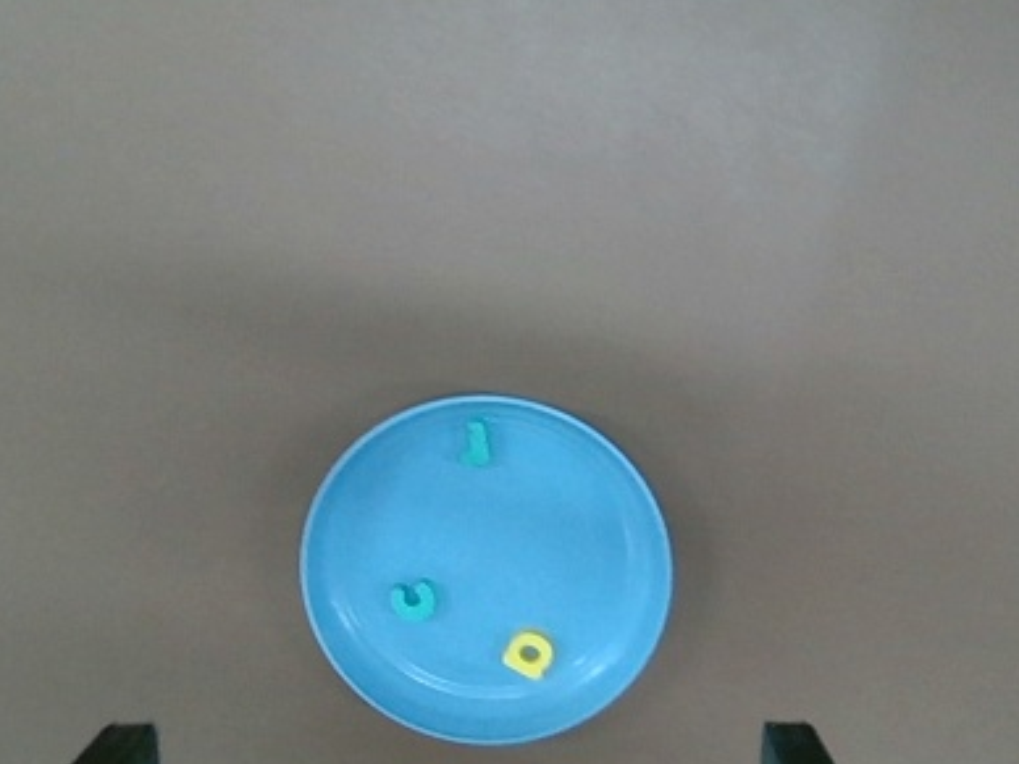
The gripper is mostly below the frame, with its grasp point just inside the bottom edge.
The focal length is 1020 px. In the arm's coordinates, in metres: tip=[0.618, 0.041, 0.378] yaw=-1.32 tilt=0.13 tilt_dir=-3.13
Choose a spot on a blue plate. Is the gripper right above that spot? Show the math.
Blue plate: pixel (563, 521)
Going straight down, the gripper lands at: (530, 323)
Error right in the image ≈ 0.016 m
Error up in the image ≈ -0.108 m
Image right, in the arm's axes = (cos(yaw), sin(yaw)) = (cos(-1.32), sin(-1.32)) = (0.248, -0.969)
Image up, in the arm's axes = (-sin(yaw), cos(yaw)) = (0.969, 0.248)
Move = error right × image right + error up × image up = 0.016 × (0.248, -0.969) + (-0.108) × (0.969, 0.248) = (-0.101, -0.042) m
New position = tip + move = (0.618, 0.041) + (-0.101, -0.042) = (0.517, -0.001) m
Length of the move = √((-0.101)² + (-0.042)²) = 0.109 m
Lined up (within 0.02 m)? 0.109 ≥ 0.02, so no
